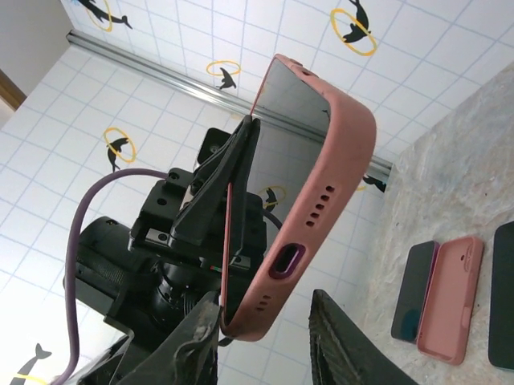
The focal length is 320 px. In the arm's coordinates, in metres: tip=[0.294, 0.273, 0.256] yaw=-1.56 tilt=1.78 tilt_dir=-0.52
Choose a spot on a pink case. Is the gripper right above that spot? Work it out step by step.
Pink case: at (340, 168)
Going straight down, the gripper lands at: (266, 307)
Gap right in the image ~ 0.043 m
Gap up in the image ~ -0.021 m (measured parallel to the ground, though from here the point appears above the landing spot)
Image right, in the arm's axes = (cos(yaw), sin(yaw)) = (cos(-1.56), sin(-1.56)) = (0.011, -1.000)
Image up, in the arm's axes = (-sin(yaw), cos(yaw)) = (1.000, 0.011)
Move = gap right * image right + gap up * image up = 0.043 * (0.011, -1.000) + (-0.021) * (1.000, 0.011) = (-0.021, -0.043) m
Target = tip + move = (0.294, 0.273) + (-0.021, -0.043) = (0.273, 0.230) m
Length of the move = sqrt((-0.021)**2 + (-0.043)**2) = 0.048 m
Lined up (within 0.02 m)? 0.048 >= 0.02, so no
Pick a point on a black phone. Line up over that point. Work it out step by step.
Black phone: at (500, 352)
Going straight down, the gripper lands at: (266, 307)
Gap right in the image ~ 0.002 m
Gap up in the image ~ 0.203 m (measured parallel to the ground, though from here the point appears below the landing spot)
Image right, in the arm's axes = (cos(yaw), sin(yaw)) = (cos(-1.56), sin(-1.56)) = (0.011, -1.000)
Image up, in the arm's axes = (-sin(yaw), cos(yaw)) = (1.000, 0.011)
Move = gap right * image right + gap up * image up = 0.002 * (0.011, -1.000) + 0.203 * (1.000, 0.011) = (0.203, 0.000) m
Target = tip + move = (0.294, 0.273) + (0.203, 0.000) = (0.497, 0.273) m
Length of the move = sqrt(0.203**2 + 0.000**2) = 0.203 m
Lined up before the move (within 0.02 m)? 0.203 >= 0.02, so no
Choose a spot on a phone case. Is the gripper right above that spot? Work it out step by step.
Phone case: at (443, 333)
Going straight down, the gripper lands at: (266, 307)
Gap right in the image ~ -0.010 m (measured parallel to the ground, though from here the point appears right of the landing spot)
Gap up in the image ~ 0.289 m (measured parallel to the ground, though from here the point appears below the landing spot)
Image right, in the arm's axes = (cos(yaw), sin(yaw)) = (cos(-1.56), sin(-1.56)) = (0.011, -1.000)
Image up, in the arm's axes = (-sin(yaw), cos(yaw)) = (1.000, 0.011)
Move = gap right * image right + gap up * image up = -0.010 * (0.011, -1.000) + 0.289 * (1.000, 0.011) = (0.289, 0.013) m
Target = tip + move = (0.294, 0.273) + (0.289, 0.013) = (0.583, 0.286) m
Length of the move = sqrt(0.289**2 + 0.013**2) = 0.289 m
Lined up (within 0.02 m)? 0.289 >= 0.02, so no
